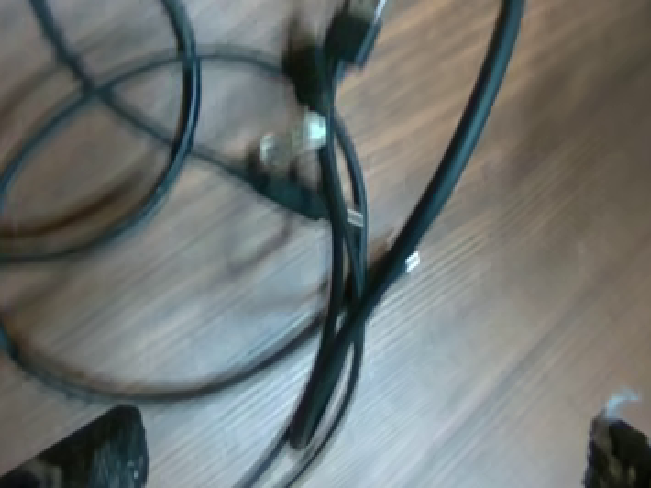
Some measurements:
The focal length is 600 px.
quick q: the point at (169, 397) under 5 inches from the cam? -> no
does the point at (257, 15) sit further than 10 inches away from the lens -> no
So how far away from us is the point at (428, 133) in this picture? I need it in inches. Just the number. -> 9.2
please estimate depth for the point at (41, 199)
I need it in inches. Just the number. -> 7.6
